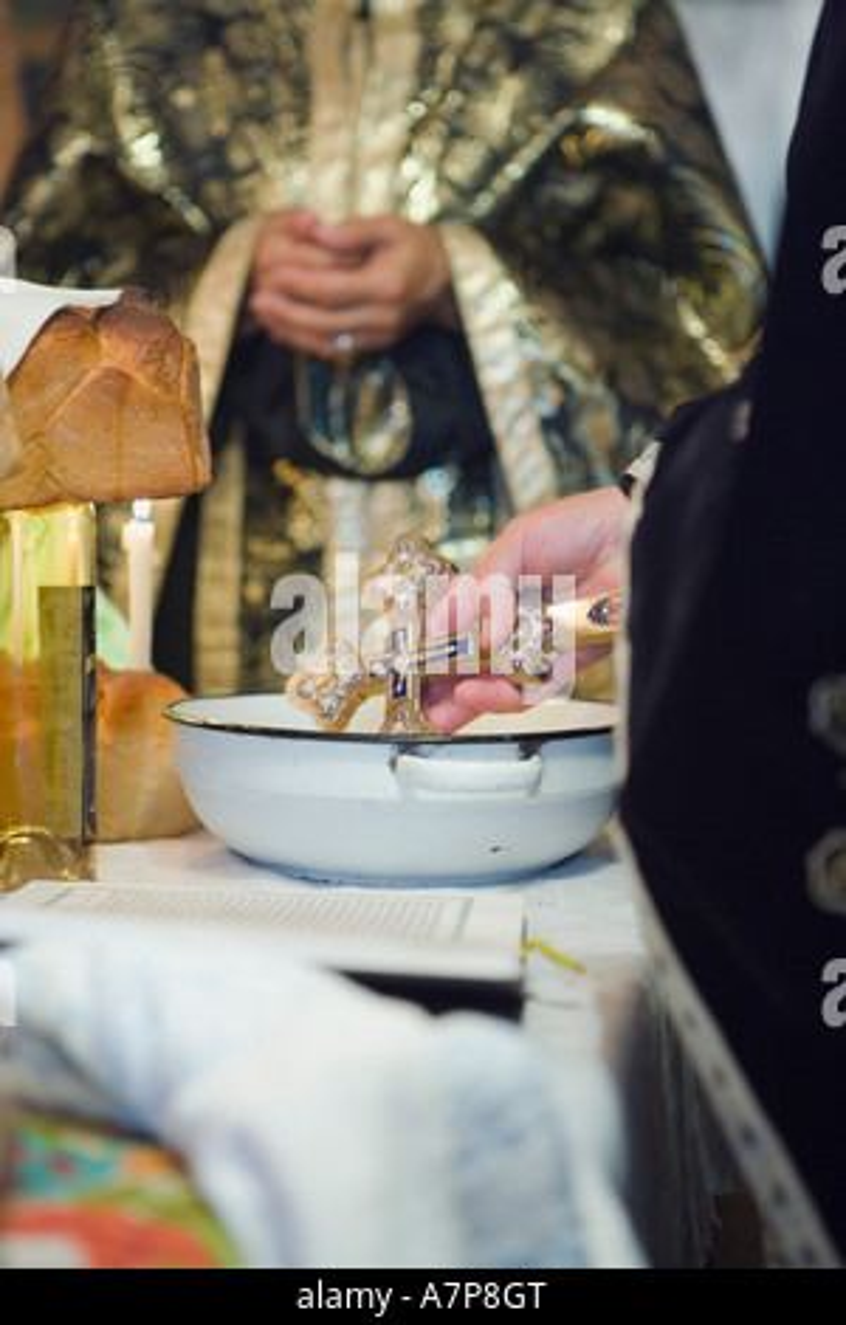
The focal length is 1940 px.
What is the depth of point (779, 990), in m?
1.004
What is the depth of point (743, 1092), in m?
0.999
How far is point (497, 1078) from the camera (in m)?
0.863
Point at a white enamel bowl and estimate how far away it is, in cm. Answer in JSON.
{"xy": [399, 790], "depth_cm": 121.1}
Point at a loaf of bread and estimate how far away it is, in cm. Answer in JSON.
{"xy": [136, 759], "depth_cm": 143.0}
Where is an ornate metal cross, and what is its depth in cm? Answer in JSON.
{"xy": [427, 658], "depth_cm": 134.6}
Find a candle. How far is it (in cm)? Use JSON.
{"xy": [139, 584], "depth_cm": 153.1}
